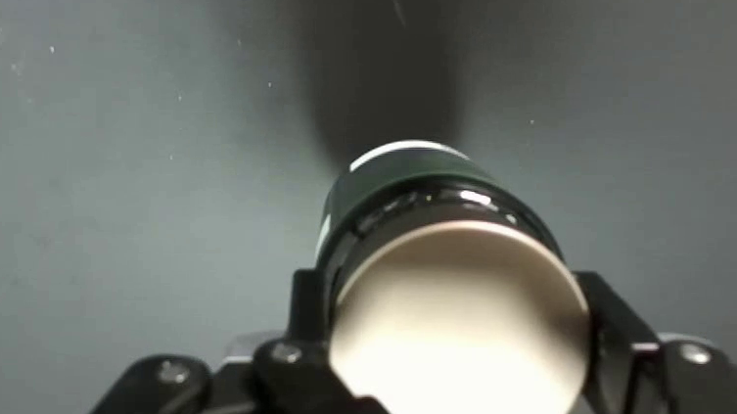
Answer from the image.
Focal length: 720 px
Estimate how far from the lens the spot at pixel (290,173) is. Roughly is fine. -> 321 mm.
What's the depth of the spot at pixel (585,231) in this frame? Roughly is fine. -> 341 mm.
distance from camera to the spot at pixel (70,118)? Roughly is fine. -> 306 mm.
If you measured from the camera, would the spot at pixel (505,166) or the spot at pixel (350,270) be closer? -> The spot at pixel (350,270).
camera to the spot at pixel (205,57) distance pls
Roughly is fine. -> 304 mm.
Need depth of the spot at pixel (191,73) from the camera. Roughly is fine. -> 305 mm.
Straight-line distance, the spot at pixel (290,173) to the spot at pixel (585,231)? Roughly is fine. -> 140 mm.
